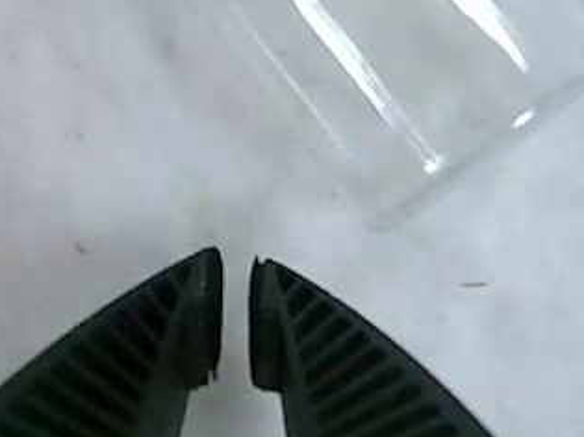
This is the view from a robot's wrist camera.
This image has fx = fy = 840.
**Question:** distance camera the point at (x=477, y=232)
A rough figure will do.
**Answer:** The camera is separated from the point at (x=477, y=232) by 16cm.

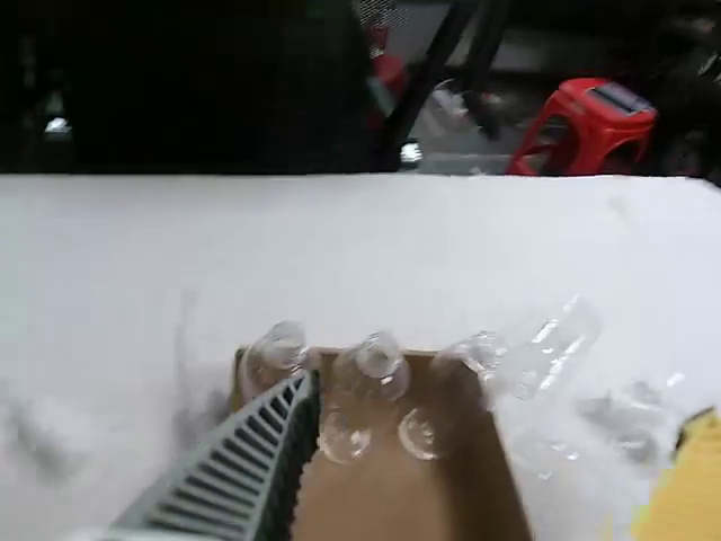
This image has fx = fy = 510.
**Question:** distance camera the point at (x=516, y=435)
A rough figure will do.
**Answer:** The camera is separated from the point at (x=516, y=435) by 35cm.

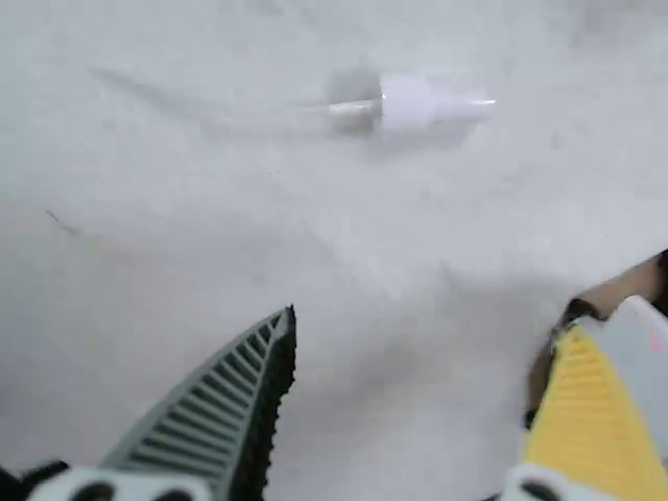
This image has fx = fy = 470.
**Question:** distance camera the point at (x=268, y=326)
A rough figure will do.
**Answer:** The camera is separated from the point at (x=268, y=326) by 12cm.

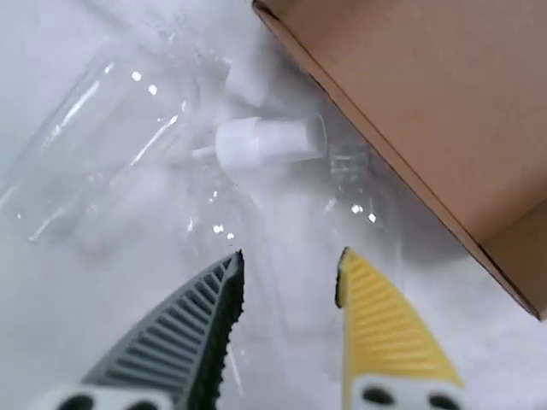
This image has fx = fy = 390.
**Question:** distance camera the point at (x=170, y=342)
A rough figure will do.
**Answer:** The camera is separated from the point at (x=170, y=342) by 9cm.

